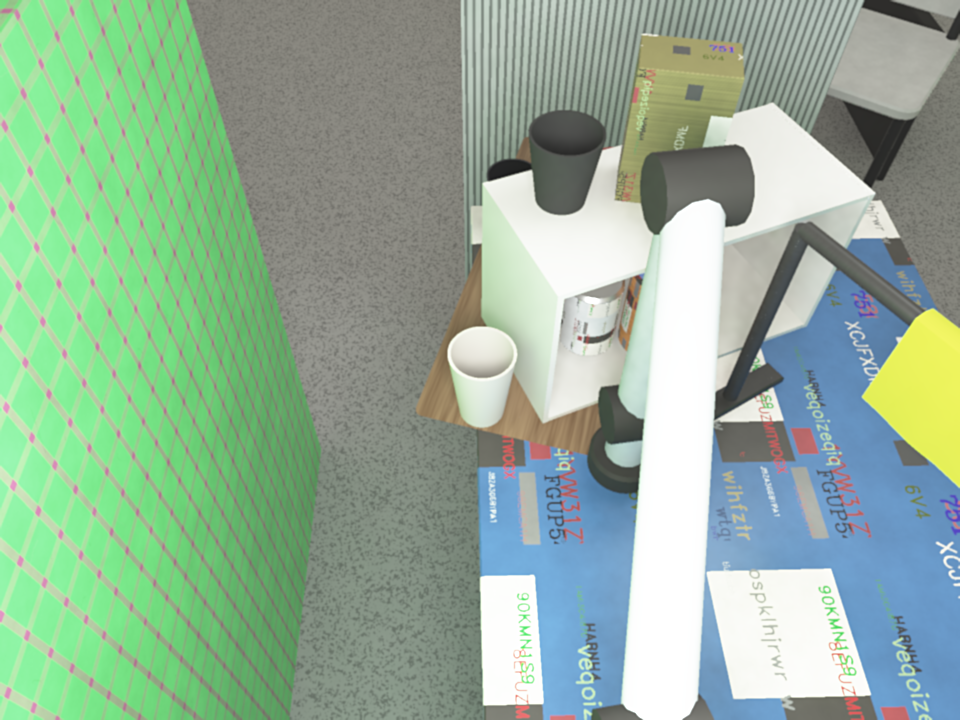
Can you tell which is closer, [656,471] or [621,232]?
[656,471]

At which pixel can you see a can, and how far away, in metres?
(591, 319), 0.956 metres

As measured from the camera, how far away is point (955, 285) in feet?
6.938

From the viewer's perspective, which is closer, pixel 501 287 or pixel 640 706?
pixel 640 706

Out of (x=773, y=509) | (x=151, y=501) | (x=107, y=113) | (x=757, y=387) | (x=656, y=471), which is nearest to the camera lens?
(x=656, y=471)

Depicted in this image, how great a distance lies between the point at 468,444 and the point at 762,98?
0.946m

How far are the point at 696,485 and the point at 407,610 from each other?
3.774 ft

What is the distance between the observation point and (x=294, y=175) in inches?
94.15

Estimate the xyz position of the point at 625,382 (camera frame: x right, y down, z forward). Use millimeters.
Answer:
(147, 23, 783)

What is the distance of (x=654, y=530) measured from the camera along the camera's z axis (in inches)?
20.48

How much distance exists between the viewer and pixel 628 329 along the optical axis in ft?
3.242

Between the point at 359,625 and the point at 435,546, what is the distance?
222 mm

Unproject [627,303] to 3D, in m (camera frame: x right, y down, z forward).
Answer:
(0.185, -0.071, 0.969)

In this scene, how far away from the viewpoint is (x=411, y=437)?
1808 mm

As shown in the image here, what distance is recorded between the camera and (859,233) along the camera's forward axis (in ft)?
3.855

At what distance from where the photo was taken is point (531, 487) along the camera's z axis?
2.974 feet

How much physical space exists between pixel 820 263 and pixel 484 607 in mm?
600

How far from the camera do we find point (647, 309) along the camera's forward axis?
0.694 meters
